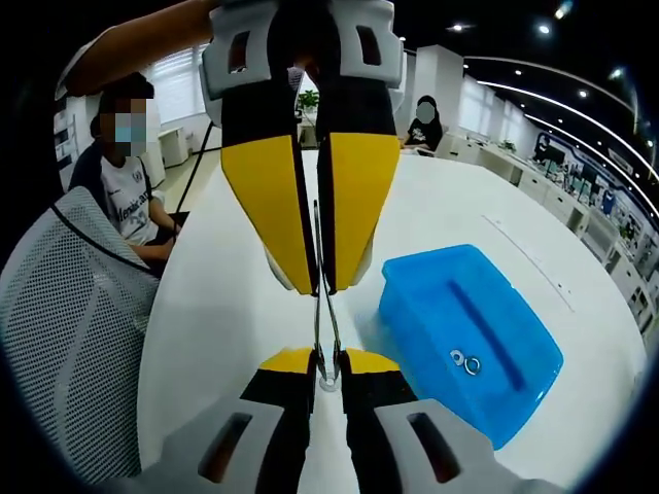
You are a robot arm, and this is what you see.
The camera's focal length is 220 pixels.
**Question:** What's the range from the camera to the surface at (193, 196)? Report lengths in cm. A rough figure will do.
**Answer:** 205 centimetres

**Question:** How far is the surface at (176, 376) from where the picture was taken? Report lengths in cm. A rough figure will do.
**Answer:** 12 centimetres

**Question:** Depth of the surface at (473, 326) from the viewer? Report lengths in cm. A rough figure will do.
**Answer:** 18 centimetres

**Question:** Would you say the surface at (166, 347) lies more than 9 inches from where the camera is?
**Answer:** No

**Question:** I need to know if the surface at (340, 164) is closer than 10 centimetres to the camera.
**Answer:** Yes

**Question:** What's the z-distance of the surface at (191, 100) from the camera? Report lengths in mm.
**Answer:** 2774 millimetres

